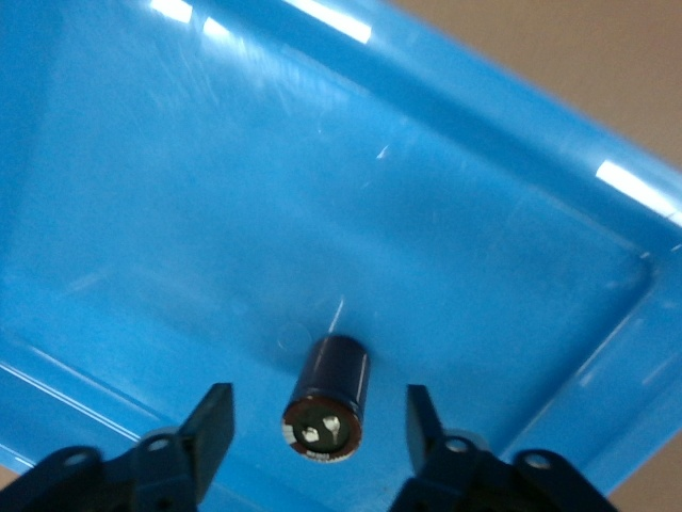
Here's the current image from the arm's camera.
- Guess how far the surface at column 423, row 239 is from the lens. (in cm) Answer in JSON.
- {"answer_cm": 16.9}
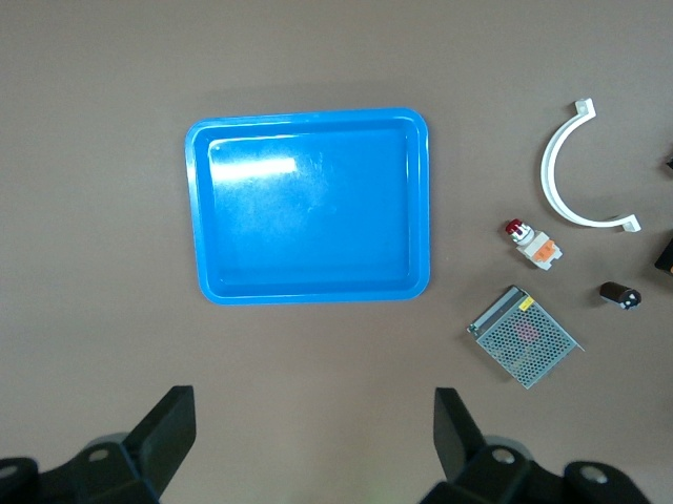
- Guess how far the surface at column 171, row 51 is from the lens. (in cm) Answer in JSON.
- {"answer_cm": 56.8}
